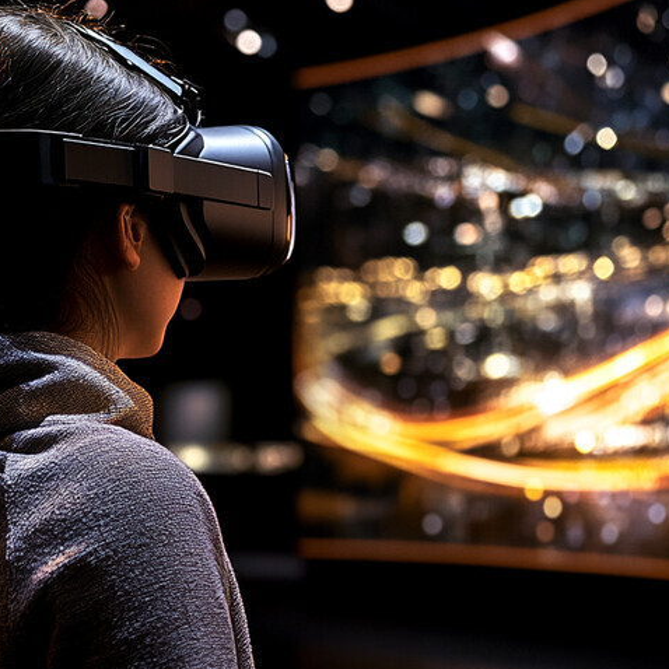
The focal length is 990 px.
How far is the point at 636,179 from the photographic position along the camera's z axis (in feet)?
17.3

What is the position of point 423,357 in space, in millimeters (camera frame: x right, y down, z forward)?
(555, 145, 6182)

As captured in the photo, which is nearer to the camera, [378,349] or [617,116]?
[617,116]

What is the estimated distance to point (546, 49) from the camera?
18.9 feet

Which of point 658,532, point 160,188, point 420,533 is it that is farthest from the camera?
point 420,533

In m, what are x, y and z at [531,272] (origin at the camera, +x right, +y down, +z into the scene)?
(1.14, -0.36, 5.73)

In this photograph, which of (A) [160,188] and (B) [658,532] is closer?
(A) [160,188]

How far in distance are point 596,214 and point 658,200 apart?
0.39 meters

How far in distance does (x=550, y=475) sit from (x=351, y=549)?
5.00ft

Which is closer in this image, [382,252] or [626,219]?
[626,219]

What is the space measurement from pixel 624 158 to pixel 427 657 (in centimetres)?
281

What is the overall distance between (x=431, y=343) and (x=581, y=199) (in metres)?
1.28

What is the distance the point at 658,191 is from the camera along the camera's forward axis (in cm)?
515

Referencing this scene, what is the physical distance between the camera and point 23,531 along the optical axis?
1.66 ft

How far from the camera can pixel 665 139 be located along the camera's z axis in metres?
5.11

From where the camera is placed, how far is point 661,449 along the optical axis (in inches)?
196

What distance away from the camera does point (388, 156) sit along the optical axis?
640 cm

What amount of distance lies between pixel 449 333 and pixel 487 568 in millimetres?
1434

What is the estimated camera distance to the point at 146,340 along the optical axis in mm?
701

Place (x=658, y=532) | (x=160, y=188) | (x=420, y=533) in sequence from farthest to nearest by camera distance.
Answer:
(x=420, y=533) → (x=658, y=532) → (x=160, y=188)

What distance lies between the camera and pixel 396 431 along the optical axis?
6.26 m

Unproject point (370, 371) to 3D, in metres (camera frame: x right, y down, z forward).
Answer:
(0.23, 0.24, 6.42)

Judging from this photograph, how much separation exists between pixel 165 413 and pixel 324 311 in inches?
66.3
